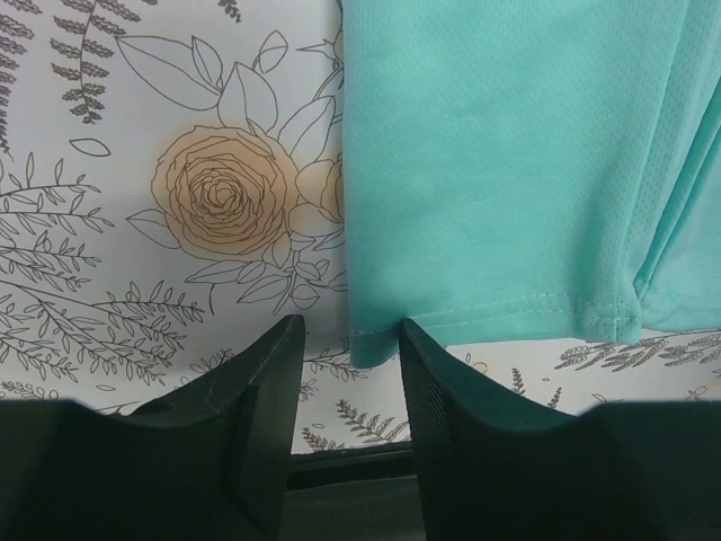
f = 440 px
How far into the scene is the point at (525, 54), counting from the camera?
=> about 11.7 cm
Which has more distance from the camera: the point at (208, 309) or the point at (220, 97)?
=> the point at (208, 309)
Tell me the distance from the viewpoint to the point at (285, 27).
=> about 10.7 cm
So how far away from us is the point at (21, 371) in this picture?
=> about 14.4 cm
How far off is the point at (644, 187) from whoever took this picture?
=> about 13.8 cm
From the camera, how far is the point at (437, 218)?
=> about 13.7 cm
